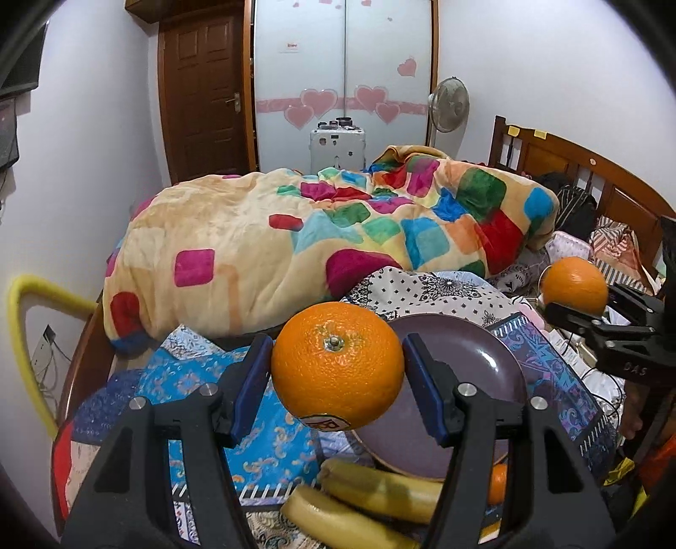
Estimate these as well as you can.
the purple plate near (490, 360) depth estimate	24.7 cm
measured distance the surface at (279, 210) to the purple plate near (490, 360)	59.0 cm
direct distance the surface at (481, 236)–the surface at (312, 165)	132.1 cm
depth at the surface at (149, 165)	179.2 cm
nearest pick (the surface at (481, 236), the surface at (264, 170))	The surface at (481, 236)
more remote of the surface at (312, 165) and the surface at (279, 210)	The surface at (312, 165)
